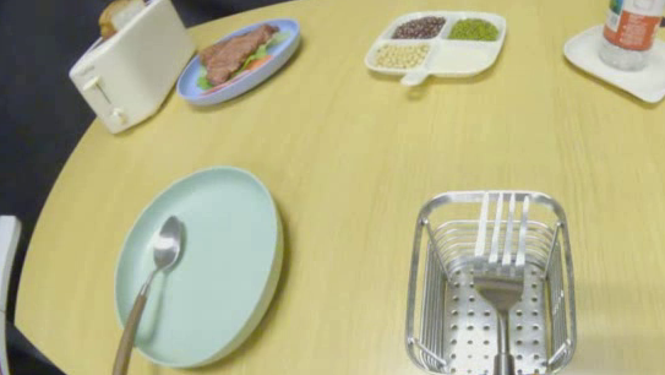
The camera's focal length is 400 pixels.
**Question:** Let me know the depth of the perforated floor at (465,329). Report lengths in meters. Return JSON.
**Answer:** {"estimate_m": 0.227}

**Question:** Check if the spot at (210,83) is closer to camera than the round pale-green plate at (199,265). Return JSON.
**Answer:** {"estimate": false}

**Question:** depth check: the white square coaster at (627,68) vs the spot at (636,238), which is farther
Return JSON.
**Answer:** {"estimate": "white square coaster at (627,68)"}

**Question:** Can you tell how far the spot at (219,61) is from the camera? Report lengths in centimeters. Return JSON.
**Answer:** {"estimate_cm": 57.4}

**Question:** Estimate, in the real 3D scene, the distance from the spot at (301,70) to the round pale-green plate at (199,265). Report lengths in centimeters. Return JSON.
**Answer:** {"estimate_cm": 32.7}

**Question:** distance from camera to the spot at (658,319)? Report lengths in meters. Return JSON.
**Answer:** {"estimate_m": 0.183}

